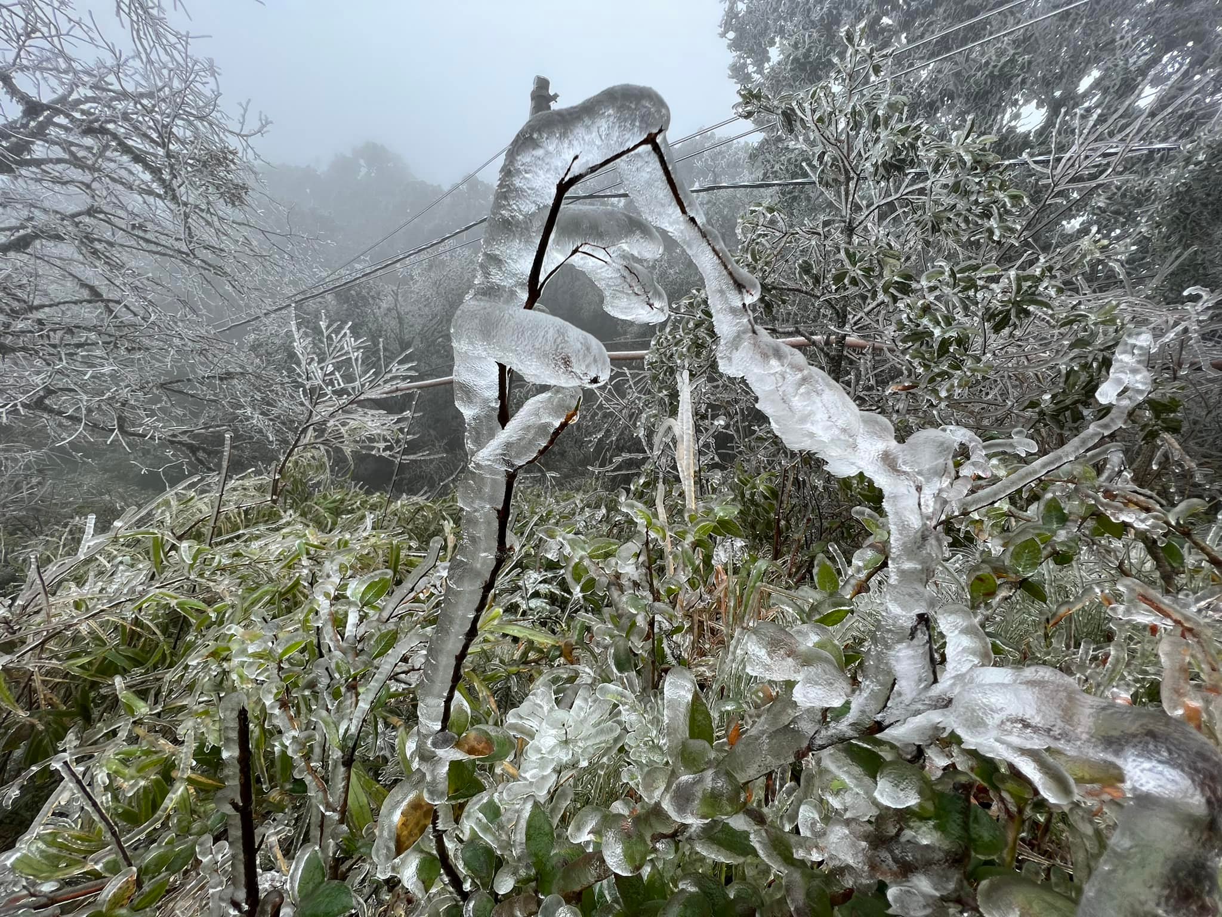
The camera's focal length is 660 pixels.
How far away from the viewer does the ice-coated branch near <536, 345> sit? Reply in plain English.
From the lens, the ice-coated branch near <536, 345> is about 0.425 meters away.

How much distance separates the camera from the spot at <574, 138>? Reply in plain English.
The spot at <574, 138> appears at a camera distance of 0.441 meters.

Tell me the distance from the viewpoint to the spot at <456, 622>. Reply in plain English.
As far as I can tell, the spot at <456, 622> is 0.479 meters from the camera.

